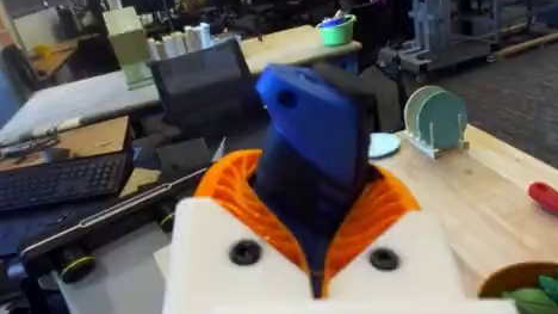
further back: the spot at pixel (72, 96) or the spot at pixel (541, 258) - The spot at pixel (72, 96)
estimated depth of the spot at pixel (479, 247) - 0.62 m
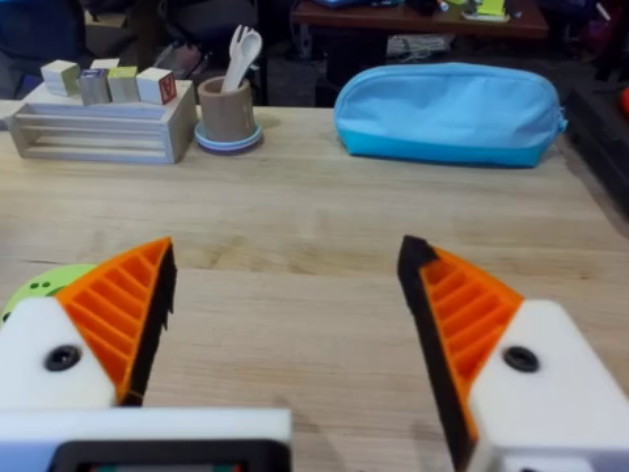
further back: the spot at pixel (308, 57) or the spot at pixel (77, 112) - The spot at pixel (308, 57)
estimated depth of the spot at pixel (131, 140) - 0.53 m
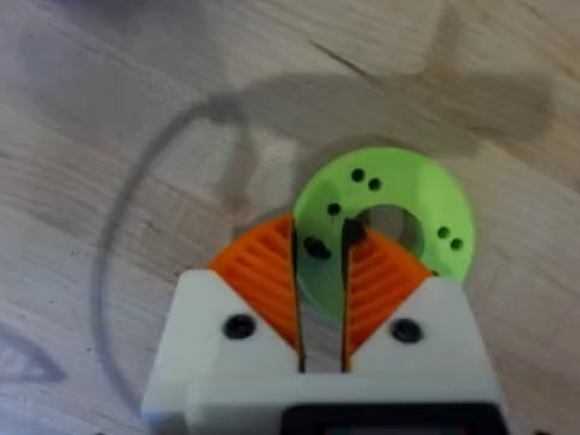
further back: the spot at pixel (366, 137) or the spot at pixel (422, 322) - The spot at pixel (366, 137)
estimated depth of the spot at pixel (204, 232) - 0.22 m
